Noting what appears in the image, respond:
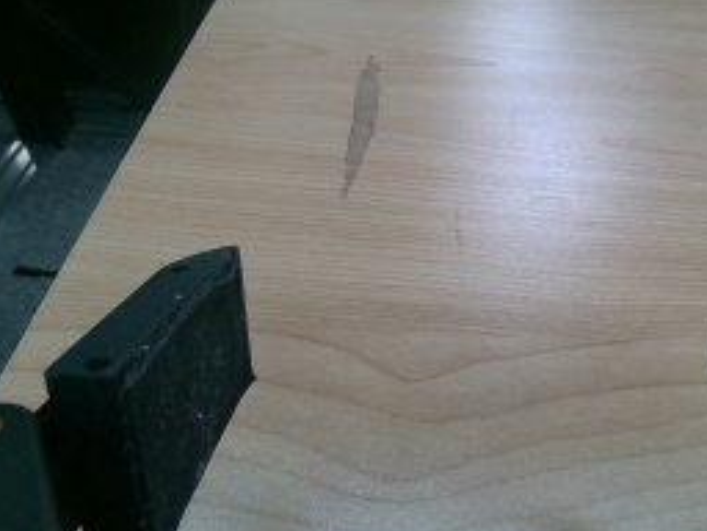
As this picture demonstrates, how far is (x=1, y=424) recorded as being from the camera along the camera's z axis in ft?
0.22

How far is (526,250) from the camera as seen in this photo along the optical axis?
0.567 ft

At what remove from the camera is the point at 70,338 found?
0.15 metres

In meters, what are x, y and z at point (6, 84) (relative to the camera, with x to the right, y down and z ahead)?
(-0.650, -0.342, 1.220)

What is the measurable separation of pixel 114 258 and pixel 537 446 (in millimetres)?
122

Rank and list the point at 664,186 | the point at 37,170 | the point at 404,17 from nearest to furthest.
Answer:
the point at 664,186, the point at 404,17, the point at 37,170

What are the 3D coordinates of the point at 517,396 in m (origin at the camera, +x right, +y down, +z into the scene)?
(0.039, 0.031, 0.138)

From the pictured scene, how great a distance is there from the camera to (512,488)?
0.12 meters

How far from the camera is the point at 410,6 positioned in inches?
11.45

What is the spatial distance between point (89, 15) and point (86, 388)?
139.0cm

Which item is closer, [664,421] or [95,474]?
[95,474]

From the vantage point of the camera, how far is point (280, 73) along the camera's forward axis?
244 mm

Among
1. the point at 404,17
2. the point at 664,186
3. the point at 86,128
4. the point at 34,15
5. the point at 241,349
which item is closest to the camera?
the point at 241,349

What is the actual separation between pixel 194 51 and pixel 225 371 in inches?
7.75

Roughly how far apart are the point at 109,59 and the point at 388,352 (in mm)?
1322

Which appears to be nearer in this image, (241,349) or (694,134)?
(241,349)

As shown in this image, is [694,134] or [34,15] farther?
[34,15]

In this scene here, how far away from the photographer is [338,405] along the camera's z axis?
138 millimetres

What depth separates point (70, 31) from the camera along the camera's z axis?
1221 mm

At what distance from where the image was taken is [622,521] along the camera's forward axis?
0.381 ft

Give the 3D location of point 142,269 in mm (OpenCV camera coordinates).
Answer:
(-56, 1, 170)

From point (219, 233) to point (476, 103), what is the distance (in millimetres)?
113

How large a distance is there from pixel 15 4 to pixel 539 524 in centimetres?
131.3
